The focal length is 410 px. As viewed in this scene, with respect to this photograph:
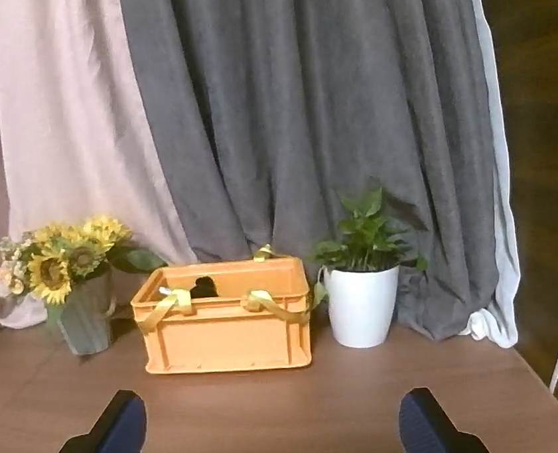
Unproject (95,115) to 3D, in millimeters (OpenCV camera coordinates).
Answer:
(-374, -239, 766)

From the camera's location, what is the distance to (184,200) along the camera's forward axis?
0.850 metres

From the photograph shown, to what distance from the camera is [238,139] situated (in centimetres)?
78.9

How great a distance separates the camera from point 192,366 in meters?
0.666

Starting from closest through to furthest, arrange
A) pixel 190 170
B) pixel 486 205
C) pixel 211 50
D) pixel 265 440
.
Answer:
pixel 265 440 < pixel 486 205 < pixel 211 50 < pixel 190 170

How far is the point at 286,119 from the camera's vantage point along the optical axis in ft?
2.410

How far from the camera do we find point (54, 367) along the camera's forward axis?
2.290 feet

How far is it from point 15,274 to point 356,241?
0.616 metres

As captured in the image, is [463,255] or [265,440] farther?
[463,255]

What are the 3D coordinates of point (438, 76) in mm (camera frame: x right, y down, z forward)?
(269, -263, 630)

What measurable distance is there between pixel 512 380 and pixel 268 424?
0.409 meters

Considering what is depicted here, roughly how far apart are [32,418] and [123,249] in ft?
1.311

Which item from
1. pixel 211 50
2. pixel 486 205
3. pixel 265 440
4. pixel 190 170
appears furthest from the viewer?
pixel 190 170

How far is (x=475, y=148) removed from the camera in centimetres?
63.2

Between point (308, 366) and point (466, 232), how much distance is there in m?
0.364

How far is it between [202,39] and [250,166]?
0.275 metres

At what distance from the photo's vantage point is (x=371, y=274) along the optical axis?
2.185 ft

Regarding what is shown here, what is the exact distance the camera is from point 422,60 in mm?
616

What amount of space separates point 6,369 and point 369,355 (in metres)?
0.744

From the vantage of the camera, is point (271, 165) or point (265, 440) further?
point (271, 165)

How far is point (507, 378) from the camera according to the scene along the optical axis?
22.51 inches

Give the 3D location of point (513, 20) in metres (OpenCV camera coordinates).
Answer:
(0.404, -0.375, 0.566)

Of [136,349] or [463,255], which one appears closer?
[463,255]
